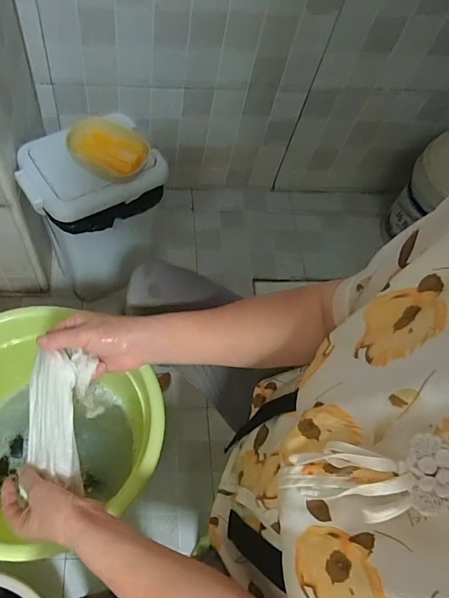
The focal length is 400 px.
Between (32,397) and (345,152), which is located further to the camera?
(345,152)

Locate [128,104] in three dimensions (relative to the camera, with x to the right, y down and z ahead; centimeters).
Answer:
(-27.9, -50.0, 114.7)

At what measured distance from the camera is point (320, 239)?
1.281 m

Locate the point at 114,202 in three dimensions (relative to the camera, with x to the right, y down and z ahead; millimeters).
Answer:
(-219, -168, 764)

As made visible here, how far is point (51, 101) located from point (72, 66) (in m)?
0.095

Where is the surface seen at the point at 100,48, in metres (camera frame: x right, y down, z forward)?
(-0.313, -0.571, 1.016)

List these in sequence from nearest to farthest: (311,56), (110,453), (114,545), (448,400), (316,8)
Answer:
(448,400) → (114,545) → (110,453) → (316,8) → (311,56)

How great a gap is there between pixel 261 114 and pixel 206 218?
0.298 meters

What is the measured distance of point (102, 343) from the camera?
0.416 metres

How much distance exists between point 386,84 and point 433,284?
3.361 feet

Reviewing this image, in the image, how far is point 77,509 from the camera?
35.7 centimetres

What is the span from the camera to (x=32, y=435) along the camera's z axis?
41.9 centimetres

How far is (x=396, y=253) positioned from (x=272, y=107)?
947mm

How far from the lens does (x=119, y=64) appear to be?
105.2 centimetres

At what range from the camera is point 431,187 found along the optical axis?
121.1 centimetres

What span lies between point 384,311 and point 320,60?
95.1cm

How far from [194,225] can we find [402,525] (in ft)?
3.495

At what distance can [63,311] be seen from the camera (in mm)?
626

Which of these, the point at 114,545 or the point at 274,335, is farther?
the point at 274,335

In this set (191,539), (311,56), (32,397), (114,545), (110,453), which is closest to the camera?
(114,545)

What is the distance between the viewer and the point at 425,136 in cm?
130.3

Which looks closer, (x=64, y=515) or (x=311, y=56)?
(x=64, y=515)

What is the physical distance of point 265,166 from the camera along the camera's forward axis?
1310 mm
